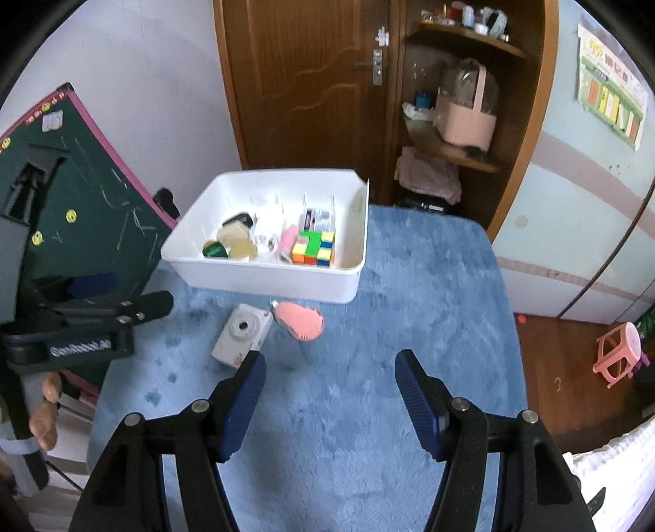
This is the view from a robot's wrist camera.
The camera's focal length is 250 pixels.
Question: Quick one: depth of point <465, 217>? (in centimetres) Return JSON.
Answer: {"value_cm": 87.9}

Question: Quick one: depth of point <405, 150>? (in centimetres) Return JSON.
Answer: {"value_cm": 106.1}

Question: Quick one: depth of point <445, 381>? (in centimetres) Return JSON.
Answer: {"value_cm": 28.7}

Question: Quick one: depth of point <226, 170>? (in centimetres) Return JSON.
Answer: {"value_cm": 120.4}

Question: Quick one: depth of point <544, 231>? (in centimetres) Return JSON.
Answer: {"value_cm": 65.4}

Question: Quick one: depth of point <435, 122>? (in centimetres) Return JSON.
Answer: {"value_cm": 73.2}

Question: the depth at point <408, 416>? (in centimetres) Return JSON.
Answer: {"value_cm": 26.4}

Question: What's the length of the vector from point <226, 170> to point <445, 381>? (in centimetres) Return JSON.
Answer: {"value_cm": 140.6}

